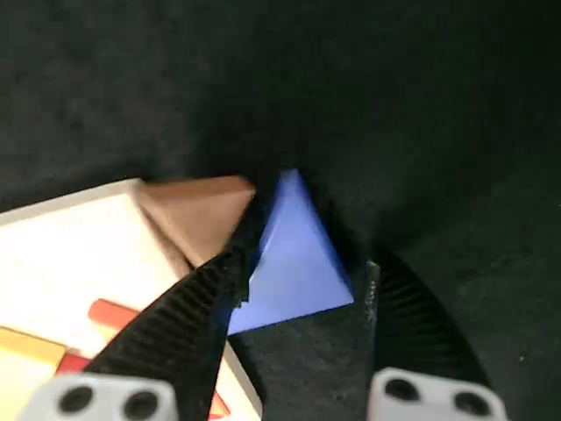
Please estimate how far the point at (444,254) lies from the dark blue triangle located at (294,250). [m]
Looks like 0.050 metres.

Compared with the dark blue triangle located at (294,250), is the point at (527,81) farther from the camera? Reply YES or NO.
NO

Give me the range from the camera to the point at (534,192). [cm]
It's 11.5 centimetres away.

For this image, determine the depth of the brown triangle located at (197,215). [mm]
I'd estimate 108 millimetres.

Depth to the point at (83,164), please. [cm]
The camera is 11.2 centimetres from the point at (83,164).

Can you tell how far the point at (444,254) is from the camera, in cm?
It's 12.8 centimetres away.

